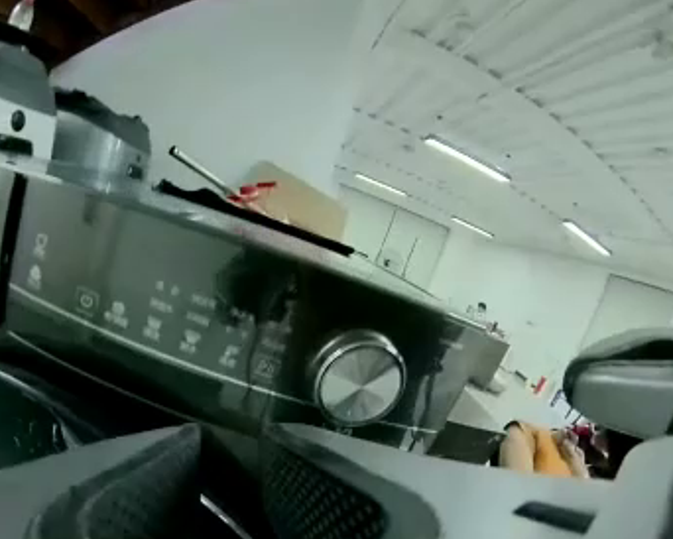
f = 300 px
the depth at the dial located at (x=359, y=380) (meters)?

0.193 meters

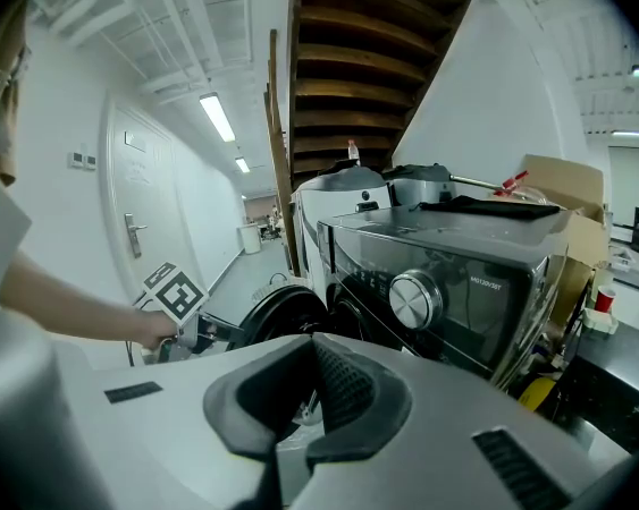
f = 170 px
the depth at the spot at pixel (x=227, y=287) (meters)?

2.231 meters

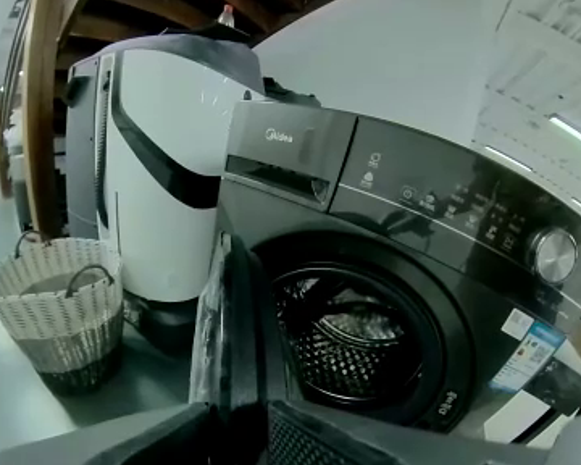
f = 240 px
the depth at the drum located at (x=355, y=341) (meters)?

0.797 meters

